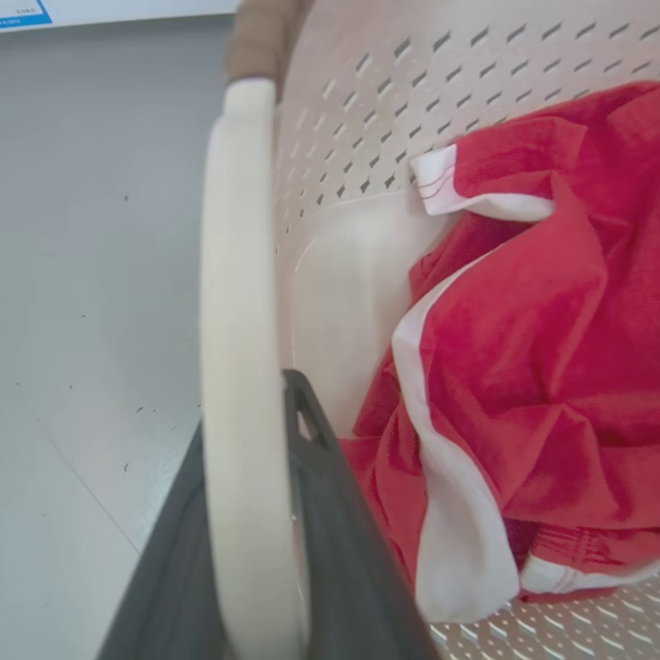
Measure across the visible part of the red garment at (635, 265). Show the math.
Actual size ≈ 17.7 cm
Endpoints: (635, 83), (635, 568)
Size in pixels = 568 - 83 = 485 px
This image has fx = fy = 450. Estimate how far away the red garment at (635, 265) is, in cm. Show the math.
Distance from the camera = focal length * actual size / size in pixels = 450 * 17.7 / 485 = 16.4 cm
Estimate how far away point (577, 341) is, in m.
0.166
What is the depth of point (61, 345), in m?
0.231
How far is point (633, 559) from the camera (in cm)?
15.3
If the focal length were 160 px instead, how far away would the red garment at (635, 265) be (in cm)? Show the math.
Distance from the camera = focal length * actual size / size in pixels = 160 * 17.7 / 485 = 5.8 cm
